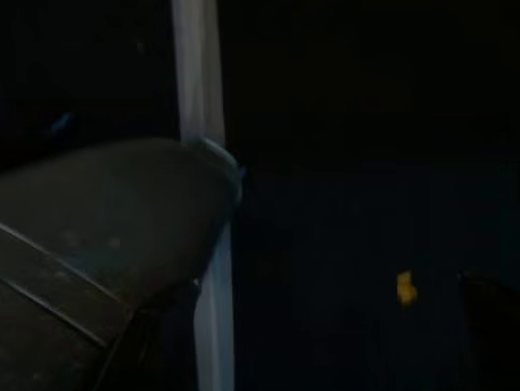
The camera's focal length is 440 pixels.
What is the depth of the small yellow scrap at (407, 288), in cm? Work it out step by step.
Actual size: about 6.0 cm
Edges: (407, 271), (407, 306)
Size in the image = 306 - 271 = 35 px
Depth = focal length * actual size / size in the image = 440 * 6.0 / 35 = 75.4 cm
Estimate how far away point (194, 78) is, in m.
0.587
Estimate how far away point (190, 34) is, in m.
0.574
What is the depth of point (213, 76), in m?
0.585
